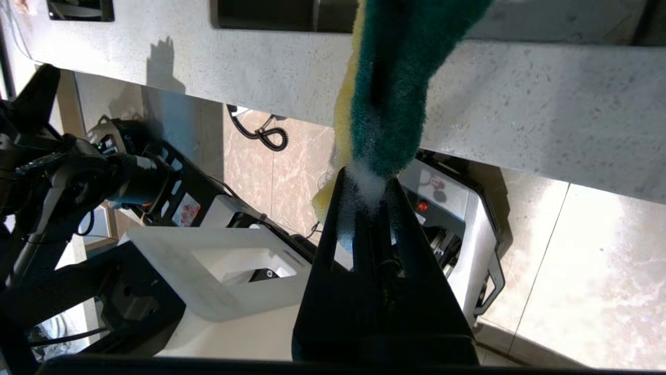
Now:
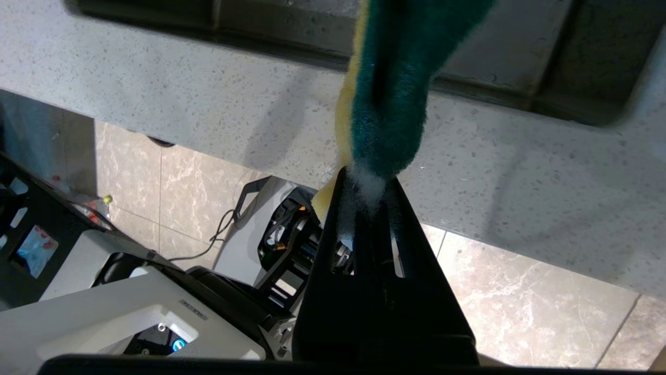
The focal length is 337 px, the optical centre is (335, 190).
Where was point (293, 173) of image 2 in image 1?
hidden
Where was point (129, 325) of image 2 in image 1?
[246, 259]
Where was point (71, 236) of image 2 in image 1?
[208, 199]
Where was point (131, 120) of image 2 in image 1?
[251, 101]
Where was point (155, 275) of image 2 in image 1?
[265, 230]
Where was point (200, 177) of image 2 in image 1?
[304, 177]
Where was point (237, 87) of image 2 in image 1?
[326, 62]
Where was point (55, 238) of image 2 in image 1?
[198, 202]
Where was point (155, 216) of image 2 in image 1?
[268, 213]
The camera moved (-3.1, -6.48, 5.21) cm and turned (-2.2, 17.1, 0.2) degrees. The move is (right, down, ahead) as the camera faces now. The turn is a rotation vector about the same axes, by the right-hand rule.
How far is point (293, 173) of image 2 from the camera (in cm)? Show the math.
Match in image 1: hidden, so can't triangulate
Depth by eye ≈ 30.1 cm
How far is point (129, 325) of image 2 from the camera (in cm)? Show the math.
Match in image 1: (246, 259)
Lens distortion: small
Corrected for the turn = (246, 259) rotated by (2.2, -17.1, -0.2) degrees = (127, 255)
Shift in y = 255 - 325 = -70 px
Pixels from centre = 255 - 190 = 65 px
Depth = (focal length × move down - pixels from centre × move ahead) / shift = (337 × (-6.48) - 65 × 5.21) / (-70) = (-2183.76 - 338.65) / (-70) = -2522.41 / (-70) = 36.0 cm
